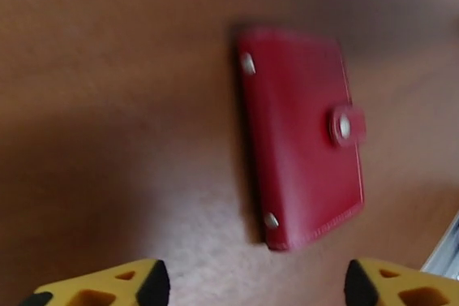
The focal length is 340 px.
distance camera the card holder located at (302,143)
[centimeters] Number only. 16.3
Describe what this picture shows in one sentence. A red wallet-like case with a snap strap lies on a brown wooden surface, with the yellow and black tips of a gripper at the bottom edge.
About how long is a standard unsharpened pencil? A standard unsharpened pencil is about 19 centimetres long.
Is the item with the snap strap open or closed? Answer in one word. Closed
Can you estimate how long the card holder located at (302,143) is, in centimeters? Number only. 10.6
